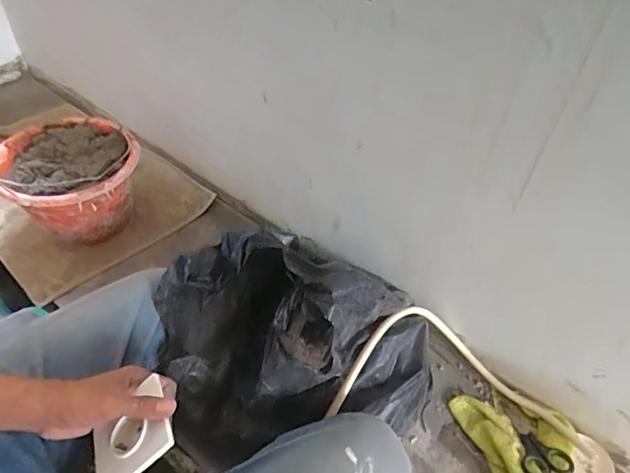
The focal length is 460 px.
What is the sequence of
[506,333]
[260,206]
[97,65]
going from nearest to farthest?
1. [506,333]
2. [260,206]
3. [97,65]

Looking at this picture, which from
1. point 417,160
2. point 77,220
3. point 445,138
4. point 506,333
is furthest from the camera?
point 77,220

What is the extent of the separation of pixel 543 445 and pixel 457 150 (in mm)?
408

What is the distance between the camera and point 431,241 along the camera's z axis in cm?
71.5

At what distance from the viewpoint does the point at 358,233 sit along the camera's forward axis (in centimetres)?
79.4

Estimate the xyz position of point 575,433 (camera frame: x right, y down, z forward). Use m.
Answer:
(0.351, 0.266, 0.628)

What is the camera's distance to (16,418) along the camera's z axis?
1.392ft

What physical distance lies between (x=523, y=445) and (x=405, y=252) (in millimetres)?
316

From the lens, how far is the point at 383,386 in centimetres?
60.8

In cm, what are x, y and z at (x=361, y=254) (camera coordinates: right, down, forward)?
(8.3, 3.2, 81.8)

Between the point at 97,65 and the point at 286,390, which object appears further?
the point at 97,65

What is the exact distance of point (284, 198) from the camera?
34.49 inches

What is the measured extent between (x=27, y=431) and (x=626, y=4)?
64.3 cm

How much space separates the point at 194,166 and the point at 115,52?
0.32 meters

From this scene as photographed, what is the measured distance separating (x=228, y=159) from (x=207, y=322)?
436mm

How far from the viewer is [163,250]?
90.1 cm

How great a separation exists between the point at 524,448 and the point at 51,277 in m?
0.79

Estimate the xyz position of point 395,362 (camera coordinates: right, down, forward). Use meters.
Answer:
(0.107, 0.167, 0.612)

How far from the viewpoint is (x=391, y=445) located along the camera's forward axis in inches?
19.16

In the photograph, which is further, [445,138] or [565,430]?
[565,430]

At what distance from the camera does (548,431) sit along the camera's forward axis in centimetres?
63.8

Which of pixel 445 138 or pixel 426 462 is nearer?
pixel 445 138

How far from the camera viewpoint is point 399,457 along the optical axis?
0.48m
